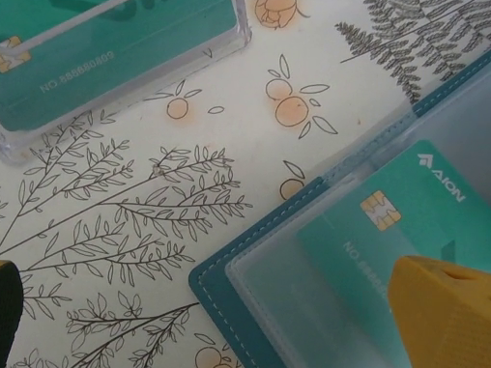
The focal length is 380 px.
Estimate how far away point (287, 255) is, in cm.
12.6
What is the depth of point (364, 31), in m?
0.150
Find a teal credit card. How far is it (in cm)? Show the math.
Location: (416, 208)
Edges: (344, 307), (478, 196)
Apparent size = sqrt((478 - 344)^2 + (307 - 196)^2) = 174 px
True size ≈ 5.4 cm
Distance from the camera = focal length * true size / apparent size = 380 * 5.4 / 174 = 11.8 cm
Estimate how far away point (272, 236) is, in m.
0.131
